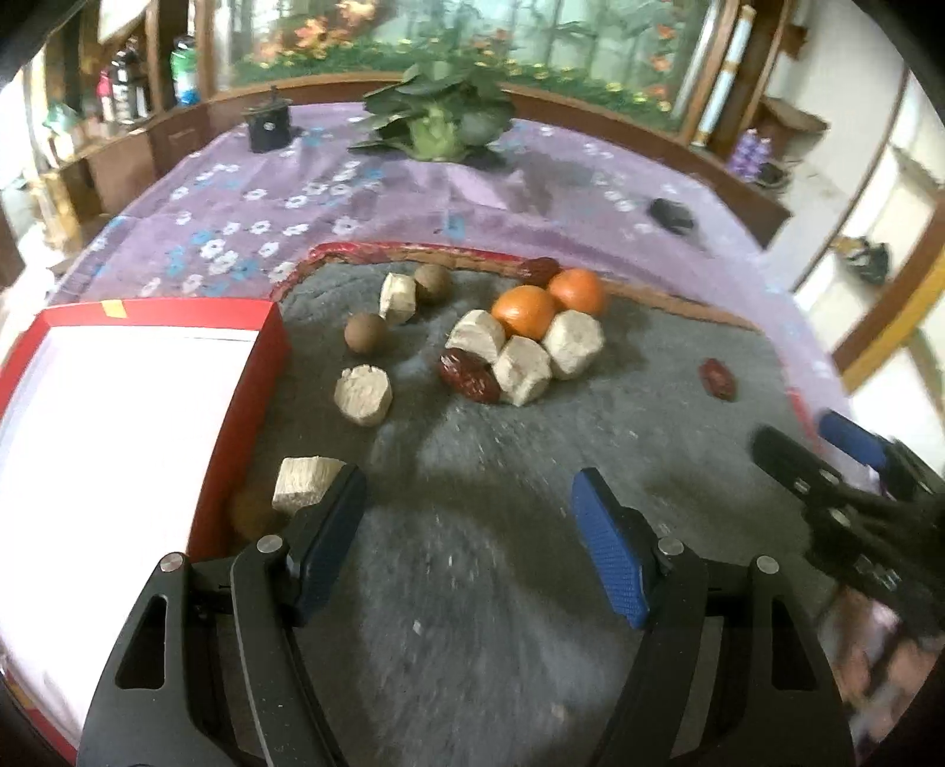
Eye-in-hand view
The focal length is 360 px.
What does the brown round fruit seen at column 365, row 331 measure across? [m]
0.020
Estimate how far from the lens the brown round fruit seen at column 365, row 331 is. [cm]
16.1
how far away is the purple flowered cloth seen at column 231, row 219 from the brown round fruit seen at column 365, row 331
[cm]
21.3
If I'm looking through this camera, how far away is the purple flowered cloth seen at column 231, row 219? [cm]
24.2
